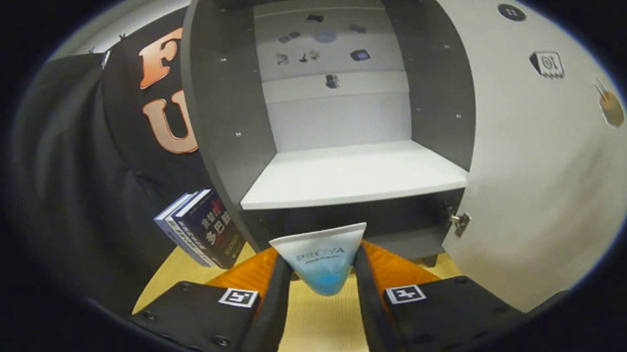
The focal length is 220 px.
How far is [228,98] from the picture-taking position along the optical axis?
0.320 meters

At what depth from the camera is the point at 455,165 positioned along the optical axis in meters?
0.339

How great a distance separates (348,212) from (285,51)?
0.509 metres

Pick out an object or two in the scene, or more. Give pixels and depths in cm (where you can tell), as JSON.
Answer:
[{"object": "yellow wooden table", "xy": [316, 329]}, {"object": "white shelf", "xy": [349, 179], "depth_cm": 35.7}, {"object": "dark cabinet", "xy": [223, 90], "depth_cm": 30.3}]

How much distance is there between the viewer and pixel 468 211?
0.930 feet

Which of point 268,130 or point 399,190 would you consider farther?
point 268,130

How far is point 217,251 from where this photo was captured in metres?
0.492

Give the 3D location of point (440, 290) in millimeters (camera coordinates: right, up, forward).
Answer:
(53, -56, 67)

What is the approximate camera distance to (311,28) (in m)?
0.430

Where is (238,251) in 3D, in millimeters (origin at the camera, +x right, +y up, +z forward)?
(-227, -261, 589)

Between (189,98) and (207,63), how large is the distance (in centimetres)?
7.8

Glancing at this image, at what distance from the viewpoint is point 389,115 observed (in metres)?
0.522

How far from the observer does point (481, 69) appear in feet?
0.590

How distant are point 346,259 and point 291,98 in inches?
18.91

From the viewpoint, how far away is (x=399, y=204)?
56.8cm

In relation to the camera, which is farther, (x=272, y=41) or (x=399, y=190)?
(x=272, y=41)

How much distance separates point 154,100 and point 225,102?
430 millimetres

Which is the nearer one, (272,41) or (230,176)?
(230,176)
